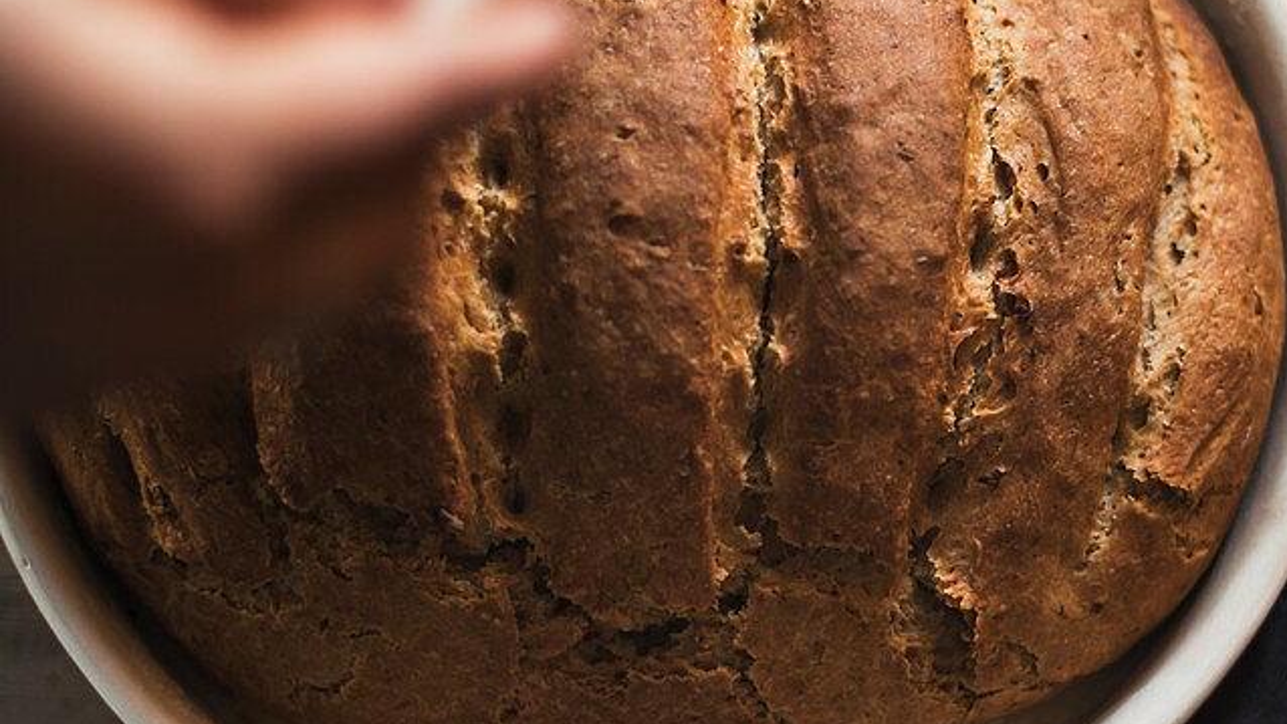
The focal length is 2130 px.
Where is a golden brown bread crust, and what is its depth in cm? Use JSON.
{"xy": [759, 329], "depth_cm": 41.1}
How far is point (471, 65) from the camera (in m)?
0.246
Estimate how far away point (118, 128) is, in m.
0.245
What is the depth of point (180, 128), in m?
0.244
